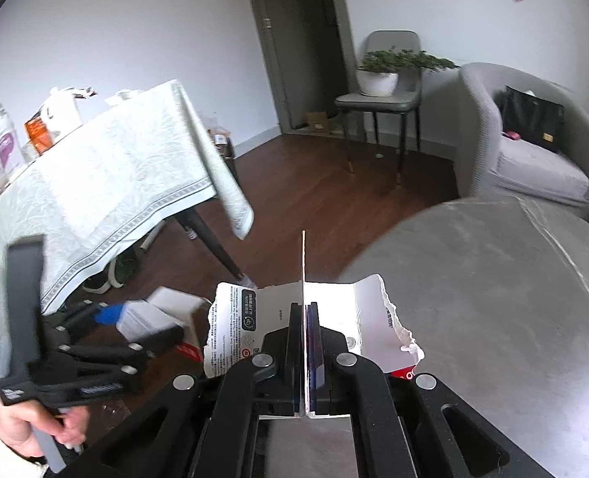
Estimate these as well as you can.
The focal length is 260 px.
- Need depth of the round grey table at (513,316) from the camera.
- The round grey table at (513,316) has a depth from the camera of 13.7 cm.
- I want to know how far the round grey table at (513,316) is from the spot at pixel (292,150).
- The straight-line distance between the round grey table at (513,316) and the spot at pixel (292,150) is 188.2 cm.
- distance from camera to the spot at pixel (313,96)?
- The estimated depth of the spot at pixel (313,96) from the camera is 218.6 cm.
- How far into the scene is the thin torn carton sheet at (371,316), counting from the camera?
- From the viewpoint of this photo, the thin torn carton sheet at (371,316) is 12.1 cm away.
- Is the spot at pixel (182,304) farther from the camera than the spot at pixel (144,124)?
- no
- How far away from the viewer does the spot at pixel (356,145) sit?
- Along the camera's viewing axis, the spot at pixel (356,145) is 170.5 cm out.
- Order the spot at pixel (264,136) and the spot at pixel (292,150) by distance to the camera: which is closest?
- Of the spot at pixel (264,136) and the spot at pixel (292,150), nearest the camera position is the spot at pixel (292,150).
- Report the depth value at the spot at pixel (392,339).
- From the lens, the spot at pixel (392,339) is about 10.7 cm away.
